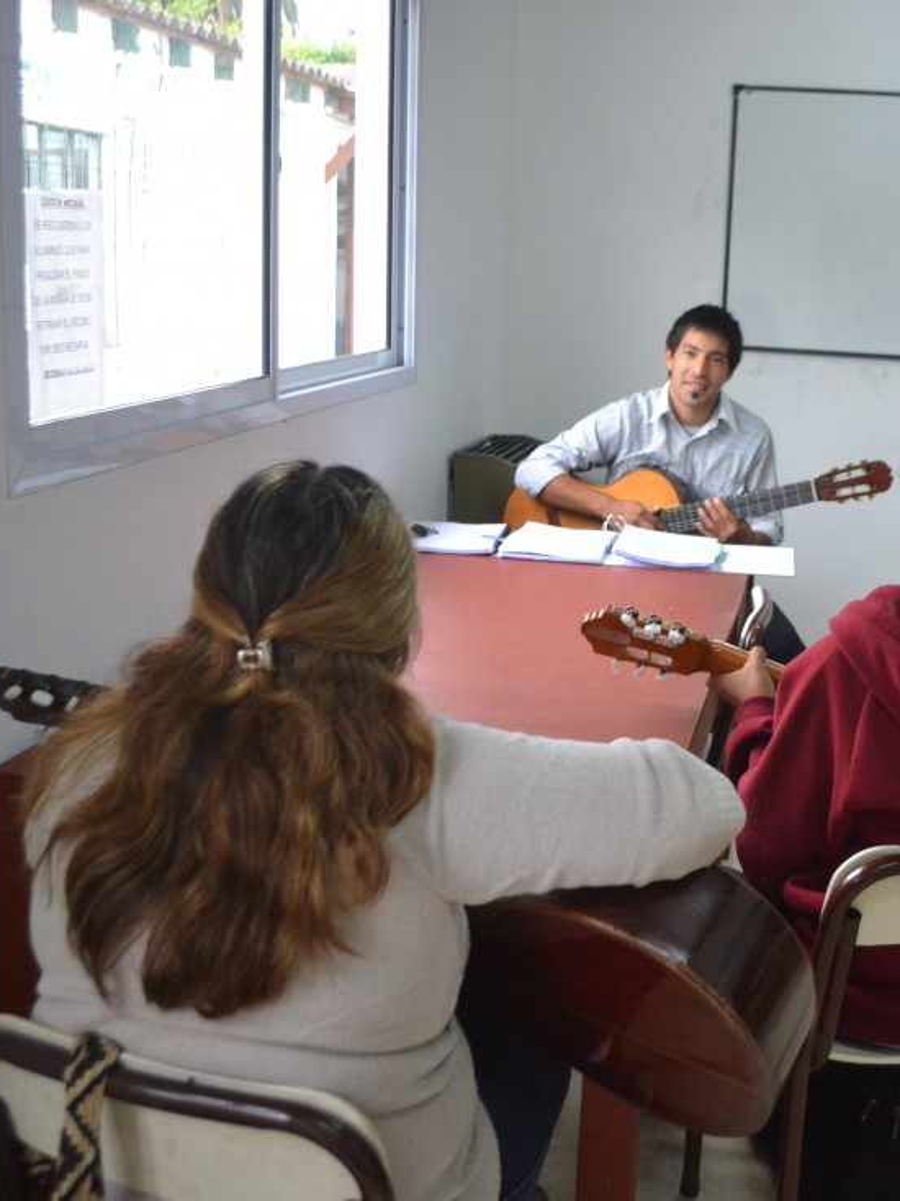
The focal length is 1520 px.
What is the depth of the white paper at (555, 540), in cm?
330.7
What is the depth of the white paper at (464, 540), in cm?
333.4
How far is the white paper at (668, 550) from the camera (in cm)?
327.9
